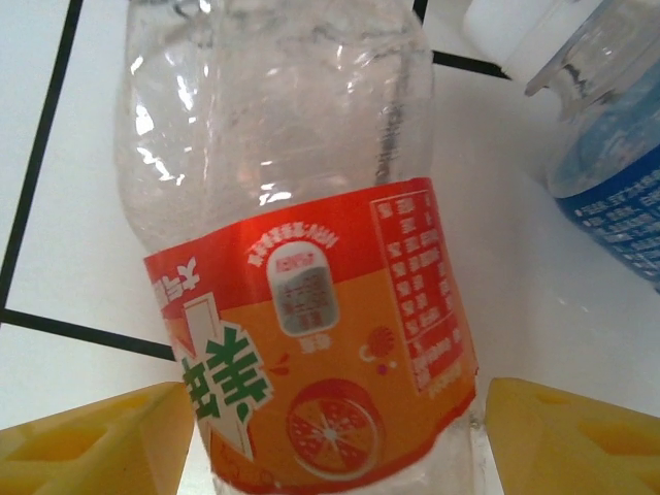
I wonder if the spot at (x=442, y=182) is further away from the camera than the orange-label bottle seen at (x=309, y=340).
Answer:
yes
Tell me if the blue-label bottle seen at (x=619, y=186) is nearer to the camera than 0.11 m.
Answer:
yes
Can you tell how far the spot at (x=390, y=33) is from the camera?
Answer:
~0.117 m
